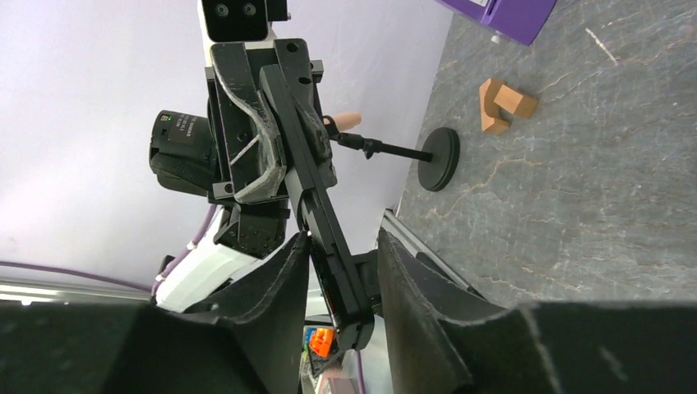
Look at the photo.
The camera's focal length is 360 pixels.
1. Work out how far point (177, 193) is from the camera's viewpoint. Give it in cm. Round it. Spell it out.
seventy-one centimetres
2. Point (685, 197) or point (574, 64): which one is nearer the camera?
point (685, 197)
3. How much greater is the camera distance to point (331, 345) than to point (193, 65) (cm)? Round it. Spell it out.
twenty-three centimetres
